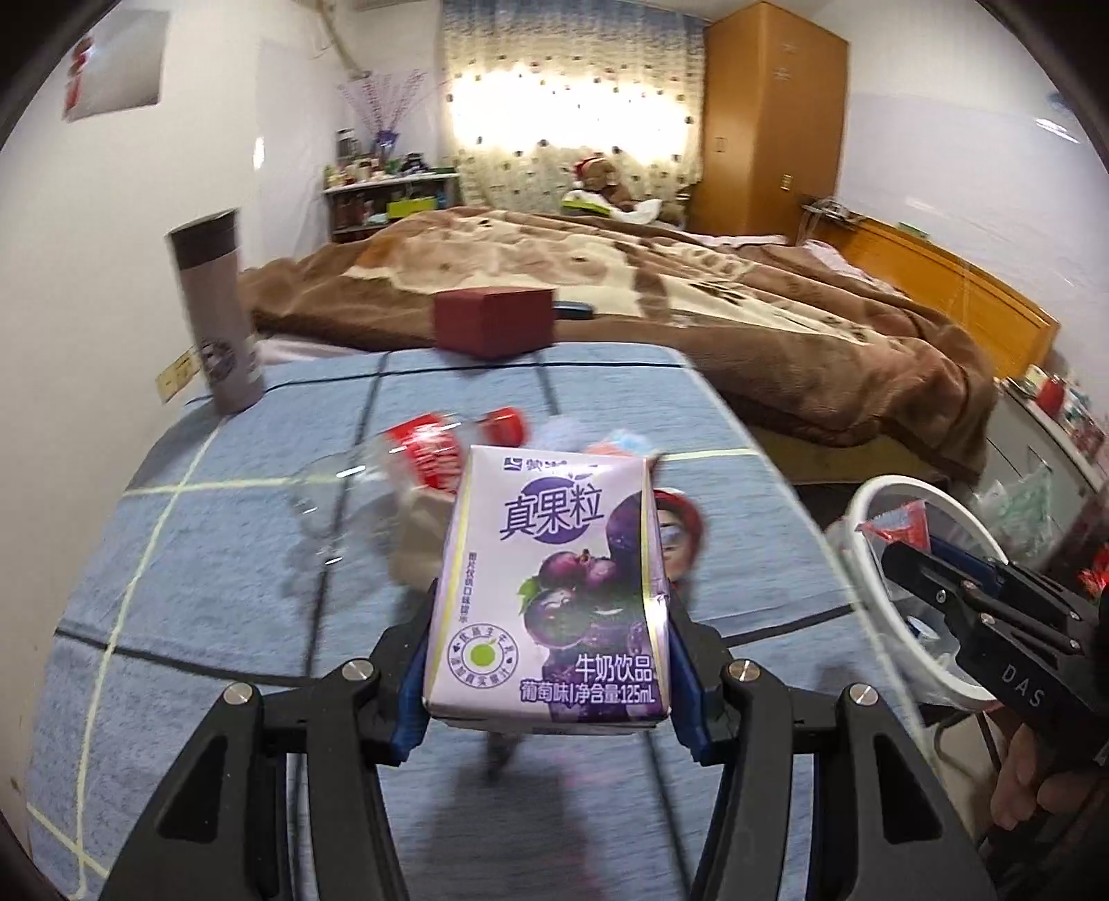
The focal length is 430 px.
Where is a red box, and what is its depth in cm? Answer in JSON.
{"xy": [486, 324], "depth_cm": 38.2}
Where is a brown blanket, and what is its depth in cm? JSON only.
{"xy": [814, 355], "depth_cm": 63.2}
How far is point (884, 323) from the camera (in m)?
0.81
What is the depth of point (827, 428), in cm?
63.7
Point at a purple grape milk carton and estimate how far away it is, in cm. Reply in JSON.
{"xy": [548, 624], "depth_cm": 8.4}
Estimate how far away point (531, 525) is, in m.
0.10
